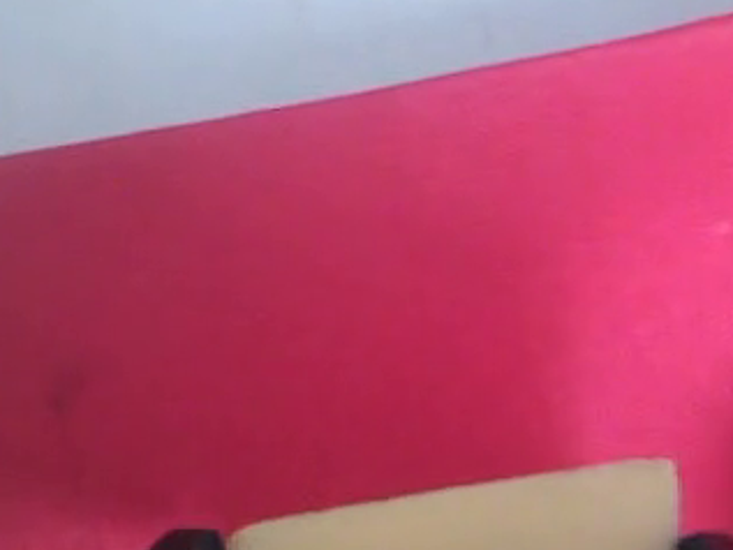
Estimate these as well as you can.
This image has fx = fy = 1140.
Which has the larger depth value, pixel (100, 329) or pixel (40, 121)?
Pixel (40, 121)
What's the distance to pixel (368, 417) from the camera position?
15 cm
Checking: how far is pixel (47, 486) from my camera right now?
14 cm
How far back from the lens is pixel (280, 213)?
15 cm
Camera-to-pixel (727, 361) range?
15 cm
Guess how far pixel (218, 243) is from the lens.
15 cm
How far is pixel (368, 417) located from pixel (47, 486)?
4 cm
